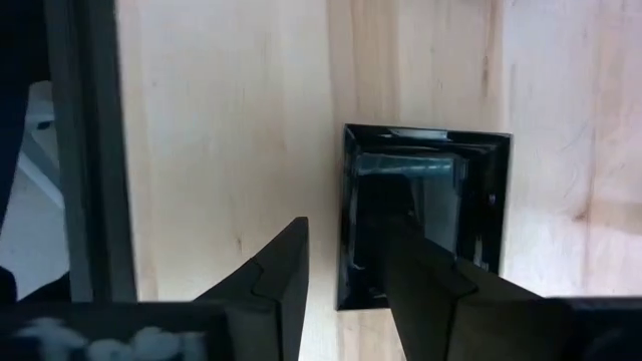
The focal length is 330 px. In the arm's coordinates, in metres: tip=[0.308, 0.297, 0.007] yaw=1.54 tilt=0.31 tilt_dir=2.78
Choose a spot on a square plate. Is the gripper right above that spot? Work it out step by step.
Square plate: pixel (426, 217)
Going straight down, the gripper lands at: (351, 234)
Gap right in the image ≈ 0.027 m
Gap up in the image ≈ 0.005 m
Image right, in the arm's axes = (cos(yaw), sin(yaw)) = (cos(1.54), sin(1.54)) = (0.031, 1.000)
Image up, in the arm's axes = (-sin(yaw), cos(yaw)) = (-1.000, 0.031)
Move = gap right × image right + gap up × image up = 0.027 × (0.031, 1.000) + 0.005 × (-1.000, 0.031) = (-0.004, 0.027) m
Target = tip + move = (0.308, 0.297) + (-0.004, 0.027) = (0.304, 0.324) m
Length of the move = √((-0.004)² + 0.027²) = 0.027 m
Lined up (within 0.02 m)? 0.027 ≥ 0.02, so no
